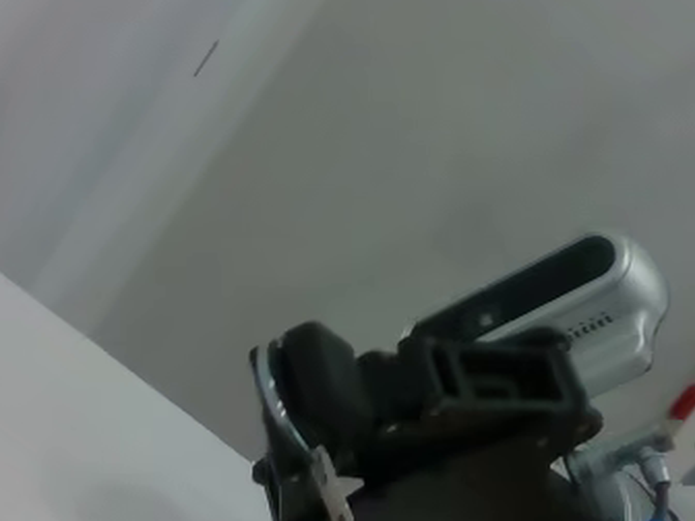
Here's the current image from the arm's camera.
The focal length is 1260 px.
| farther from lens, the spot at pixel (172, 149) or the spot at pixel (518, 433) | The spot at pixel (172, 149) |
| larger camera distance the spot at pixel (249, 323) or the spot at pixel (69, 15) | The spot at pixel (249, 323) |
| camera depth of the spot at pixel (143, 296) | 1.57 metres |
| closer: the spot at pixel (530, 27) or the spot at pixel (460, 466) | The spot at pixel (460, 466) |
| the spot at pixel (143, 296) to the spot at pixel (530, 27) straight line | 0.57 metres |
